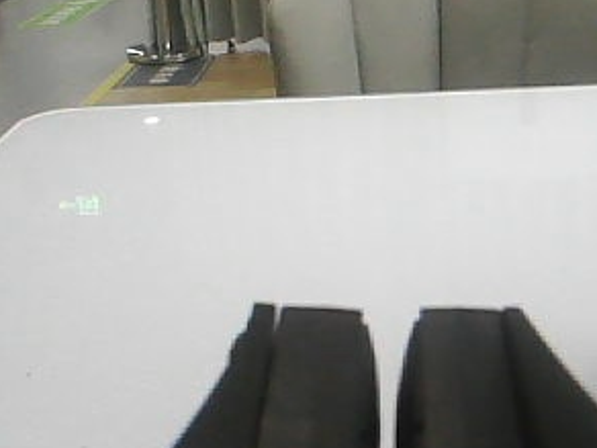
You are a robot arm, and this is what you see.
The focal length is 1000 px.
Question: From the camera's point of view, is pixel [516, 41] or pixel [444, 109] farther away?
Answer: Pixel [516, 41]

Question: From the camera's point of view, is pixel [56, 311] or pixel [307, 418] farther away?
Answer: Pixel [56, 311]

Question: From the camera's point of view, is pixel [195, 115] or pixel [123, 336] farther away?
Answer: Pixel [195, 115]

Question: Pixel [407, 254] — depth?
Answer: 61.8 centimetres

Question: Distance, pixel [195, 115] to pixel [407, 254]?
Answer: 35.3 centimetres

